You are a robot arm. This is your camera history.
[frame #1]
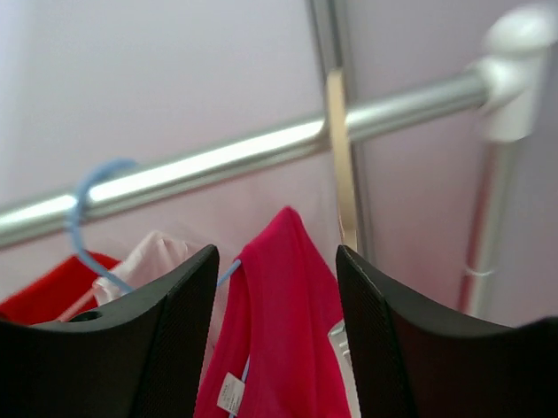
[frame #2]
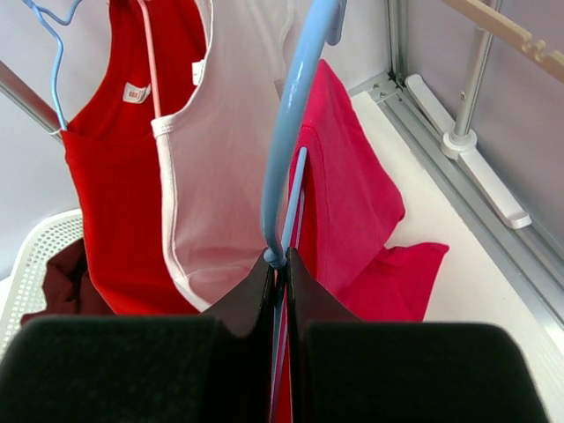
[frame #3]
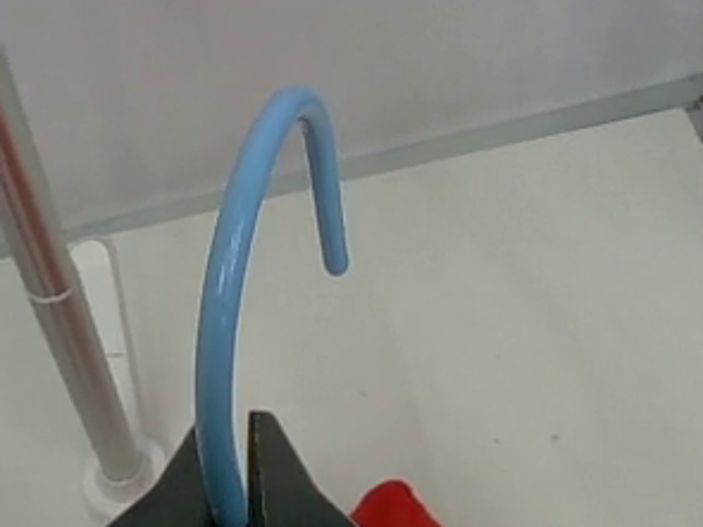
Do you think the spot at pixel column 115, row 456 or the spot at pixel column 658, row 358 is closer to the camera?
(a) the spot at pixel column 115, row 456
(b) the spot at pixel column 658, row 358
(a)
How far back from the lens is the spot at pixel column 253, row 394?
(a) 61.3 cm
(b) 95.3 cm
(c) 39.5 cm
(a)
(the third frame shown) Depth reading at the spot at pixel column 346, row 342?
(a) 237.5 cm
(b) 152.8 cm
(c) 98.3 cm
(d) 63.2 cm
(d)
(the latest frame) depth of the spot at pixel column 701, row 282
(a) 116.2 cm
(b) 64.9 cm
(b)
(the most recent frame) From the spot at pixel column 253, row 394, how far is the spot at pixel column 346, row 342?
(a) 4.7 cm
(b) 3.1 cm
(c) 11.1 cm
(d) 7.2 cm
(d)
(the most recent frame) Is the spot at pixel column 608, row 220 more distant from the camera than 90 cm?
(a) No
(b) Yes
(a)
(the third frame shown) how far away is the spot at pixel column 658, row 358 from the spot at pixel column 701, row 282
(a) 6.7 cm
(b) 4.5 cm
(a)
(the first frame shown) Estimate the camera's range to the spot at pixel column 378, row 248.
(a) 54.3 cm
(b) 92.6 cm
(a)
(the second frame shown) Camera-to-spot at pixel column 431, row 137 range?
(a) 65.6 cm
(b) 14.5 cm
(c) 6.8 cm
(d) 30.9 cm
(a)
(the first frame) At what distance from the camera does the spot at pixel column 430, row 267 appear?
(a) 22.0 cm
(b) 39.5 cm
(b)
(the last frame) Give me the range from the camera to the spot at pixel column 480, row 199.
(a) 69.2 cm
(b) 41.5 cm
(a)
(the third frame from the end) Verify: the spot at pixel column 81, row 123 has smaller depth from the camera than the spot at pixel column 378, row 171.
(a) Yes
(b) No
(a)
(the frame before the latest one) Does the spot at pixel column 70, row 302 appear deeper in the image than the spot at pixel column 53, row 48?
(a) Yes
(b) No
(a)
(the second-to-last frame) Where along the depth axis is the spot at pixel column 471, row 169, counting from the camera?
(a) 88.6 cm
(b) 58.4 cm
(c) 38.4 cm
(b)
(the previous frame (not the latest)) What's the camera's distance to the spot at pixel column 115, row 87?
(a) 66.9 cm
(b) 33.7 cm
(b)
